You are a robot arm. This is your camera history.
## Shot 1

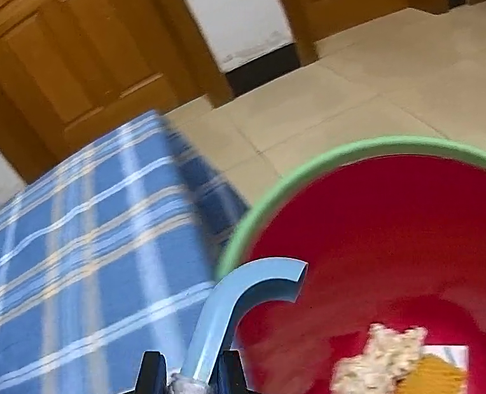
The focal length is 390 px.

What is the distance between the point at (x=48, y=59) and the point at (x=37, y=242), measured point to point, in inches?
Approx. 60.3 in.
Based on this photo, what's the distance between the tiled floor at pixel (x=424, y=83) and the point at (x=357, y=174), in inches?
Approx. 50.1 in.
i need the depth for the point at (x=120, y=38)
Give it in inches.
Approx. 62.8 in.
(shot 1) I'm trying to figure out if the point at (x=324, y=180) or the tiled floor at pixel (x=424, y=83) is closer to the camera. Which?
The point at (x=324, y=180).
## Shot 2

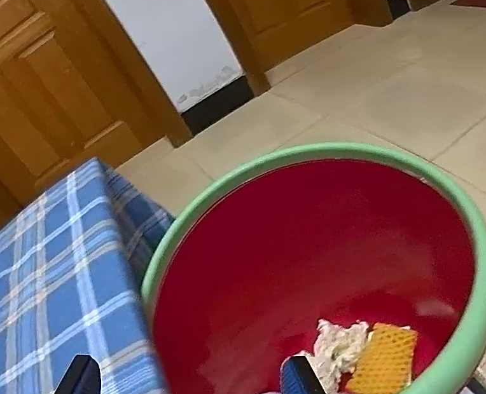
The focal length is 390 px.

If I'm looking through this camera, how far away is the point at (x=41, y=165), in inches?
Approx. 67.6 in.
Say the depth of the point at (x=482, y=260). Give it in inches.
Approx. 6.8 in.
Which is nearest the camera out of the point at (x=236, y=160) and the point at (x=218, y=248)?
The point at (x=218, y=248).
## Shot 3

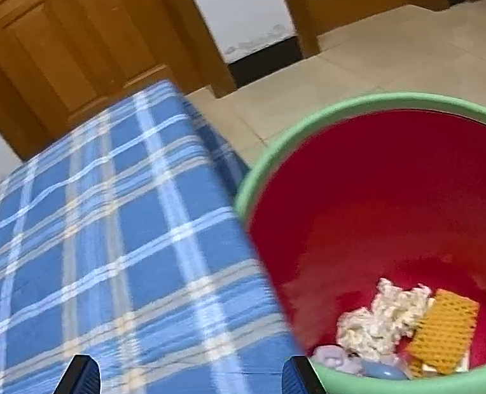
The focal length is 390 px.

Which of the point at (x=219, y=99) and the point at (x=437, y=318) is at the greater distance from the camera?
The point at (x=219, y=99).
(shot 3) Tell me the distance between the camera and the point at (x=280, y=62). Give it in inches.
Approx. 67.8 in.
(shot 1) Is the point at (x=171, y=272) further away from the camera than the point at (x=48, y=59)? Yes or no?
No.
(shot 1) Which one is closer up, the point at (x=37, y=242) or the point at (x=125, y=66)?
The point at (x=37, y=242).
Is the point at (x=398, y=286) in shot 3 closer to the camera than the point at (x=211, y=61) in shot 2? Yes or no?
Yes.
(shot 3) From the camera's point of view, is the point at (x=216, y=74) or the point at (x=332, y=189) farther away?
The point at (x=216, y=74).
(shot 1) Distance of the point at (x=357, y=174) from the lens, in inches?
Approx. 11.2 in.
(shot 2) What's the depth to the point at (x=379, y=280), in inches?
Approx. 14.7 in.
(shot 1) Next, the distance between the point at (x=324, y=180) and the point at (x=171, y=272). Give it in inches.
Approx. 5.1 in.
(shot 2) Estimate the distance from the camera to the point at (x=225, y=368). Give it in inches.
Approx. 13.8 in.
